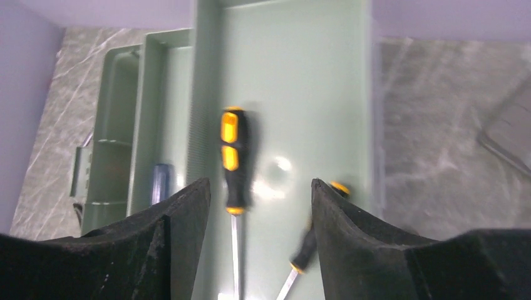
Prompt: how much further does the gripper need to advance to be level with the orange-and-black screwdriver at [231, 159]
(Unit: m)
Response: 0.08

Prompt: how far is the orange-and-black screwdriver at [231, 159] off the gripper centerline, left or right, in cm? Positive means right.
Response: -3

